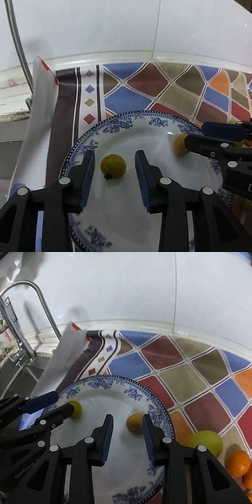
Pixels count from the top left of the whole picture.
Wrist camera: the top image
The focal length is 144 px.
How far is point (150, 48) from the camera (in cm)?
26.7
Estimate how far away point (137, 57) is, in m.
0.27
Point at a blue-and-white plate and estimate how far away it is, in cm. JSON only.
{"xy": [116, 126], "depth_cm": 20.0}
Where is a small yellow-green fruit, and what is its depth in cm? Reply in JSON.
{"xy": [113, 165], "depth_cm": 14.6}
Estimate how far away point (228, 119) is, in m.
0.23
